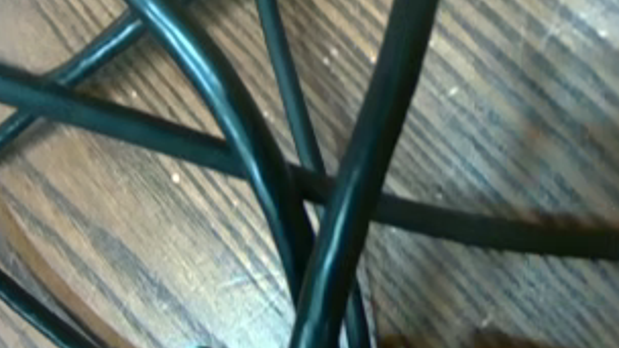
What distance separates pixel (296, 129) from the camera, in centimeters?

12.4

Taking depth into account, what's the distance between pixel (532, 192) and pixel (302, 110), in centimeters?

4.4

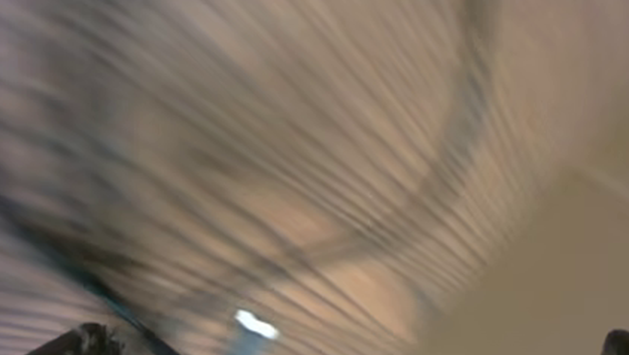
What distance separates pixel (54, 313) from the camera, in centimeters?

18.1

Taking depth into account, what's the distance between pixel (54, 313) and pixel (507, 152), in centimeters?

25.0

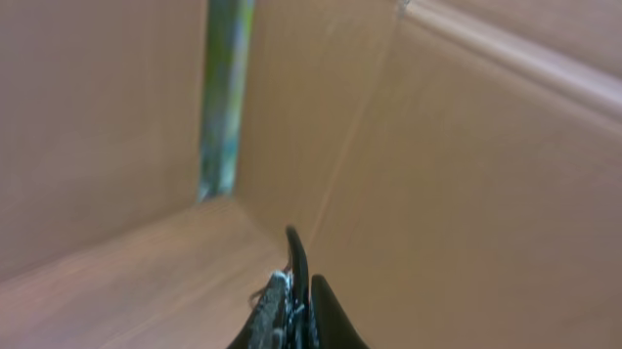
What distance separates pixel (542, 334) from the camera, in centimeters?

30.0

Taking depth into account, what's the distance between pixel (526, 193) and pixel (542, 334), in centimeters?

14.6

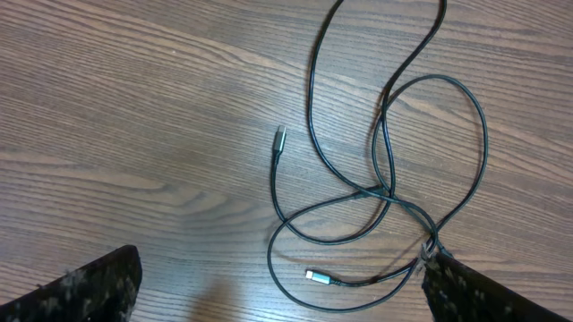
What distance separates pixel (381, 168) from the camera, in centimeters?

34.2

Taking depth into account, what's the distance between pixel (194, 124) and pixel (116, 144), in centimeters?

8.4

